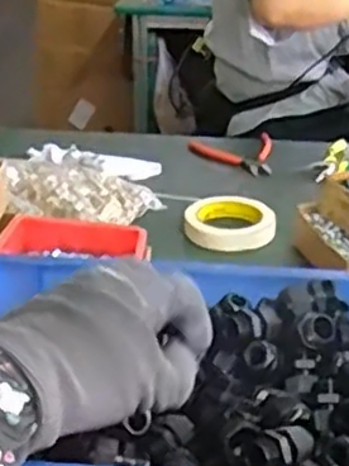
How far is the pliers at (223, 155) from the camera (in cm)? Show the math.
Opposite edges: (188, 147), (272, 143)
Real span parallel to the image plane ≈ 12.2 cm
Span in the image = √((272 - 188)² + (147 - 143)²) = 84 px
Focal length ≈ 810 px
Distance from the camera = focal length · real span / span in the image = 810 · 12.2 / 84 = 117.6 cm
